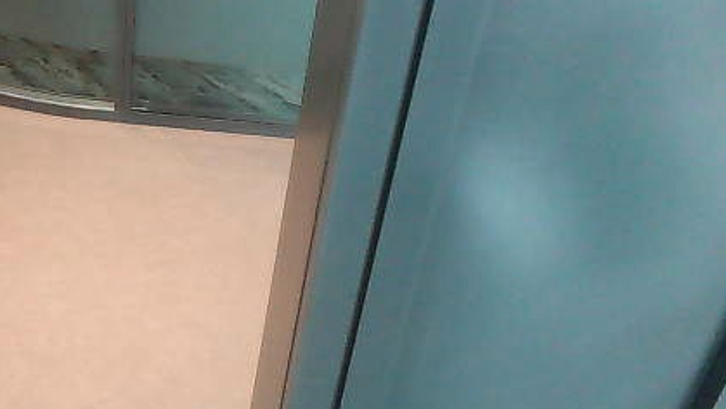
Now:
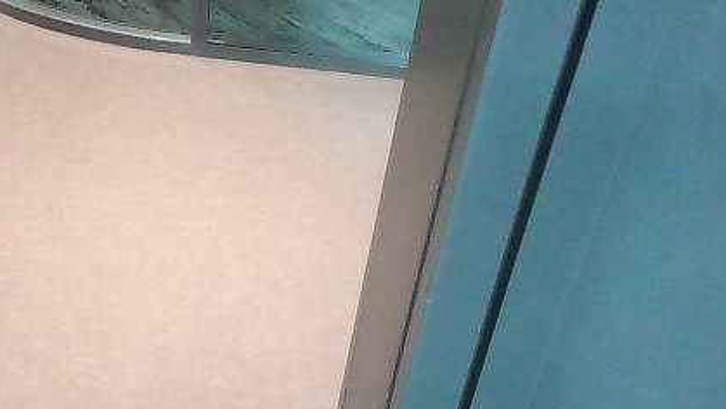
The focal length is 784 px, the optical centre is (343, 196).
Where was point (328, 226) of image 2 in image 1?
[247, 292]
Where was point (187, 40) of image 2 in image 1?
[111, 108]
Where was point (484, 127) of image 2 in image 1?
out of view
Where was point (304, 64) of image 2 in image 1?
[224, 123]
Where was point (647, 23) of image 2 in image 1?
[380, 386]
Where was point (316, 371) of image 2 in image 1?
out of view
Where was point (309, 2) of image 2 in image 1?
[228, 66]
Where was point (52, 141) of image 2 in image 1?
out of view
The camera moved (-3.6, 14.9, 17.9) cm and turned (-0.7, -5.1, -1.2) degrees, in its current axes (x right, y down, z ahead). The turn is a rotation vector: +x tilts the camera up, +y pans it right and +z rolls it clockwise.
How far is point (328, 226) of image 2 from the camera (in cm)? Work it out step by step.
Match in image 1: (247, 292)
Lens distortion: small
With the camera's turn undone = (247, 292) rotated by (0.7, 5.1, 1.2) degrees = (315, 280)
Disparity in y = 280 - 226 = 54 px
Pixels from centre = 280 - 196 = 84 px
Depth = (focal length · move down - pixels from centre · move ahead) / disparity = (784 · 14.9 - 84 · 17.9) / 54 = (11681.6 - 1503.6) / 54 = 10178 / 54 = 188.5 cm
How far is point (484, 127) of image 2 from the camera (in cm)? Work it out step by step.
Match in image 1: out of view, so can't triangulate
Depth by eye ≈ 24.7 cm
